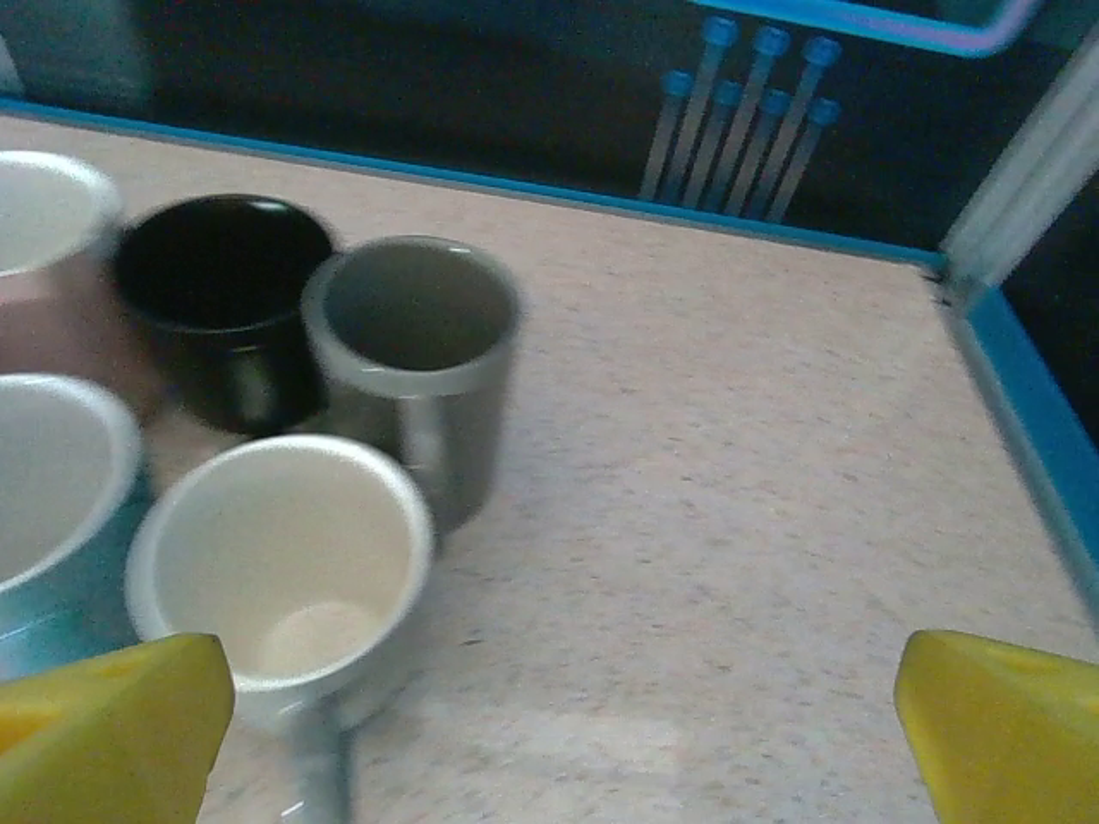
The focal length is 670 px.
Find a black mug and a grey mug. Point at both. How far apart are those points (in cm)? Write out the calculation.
Black mug: pixel (225, 292), depth ~ 30.6 cm
Grey mug: pixel (421, 344), depth ~ 29.4 cm
Gap in the image plane ~ 9.6 cm
Depth gap = 30.6 - 29.4 = 1.2 cm
Total distance = sqrt(gap in the image plane**2 + depth gap**2) = sqrt(9.6**2 + 1.2**2) = 9.7 cm
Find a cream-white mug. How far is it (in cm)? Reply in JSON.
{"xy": [284, 557], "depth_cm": 26.0}
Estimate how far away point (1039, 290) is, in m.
0.503
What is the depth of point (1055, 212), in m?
0.496
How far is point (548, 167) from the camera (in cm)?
54.3
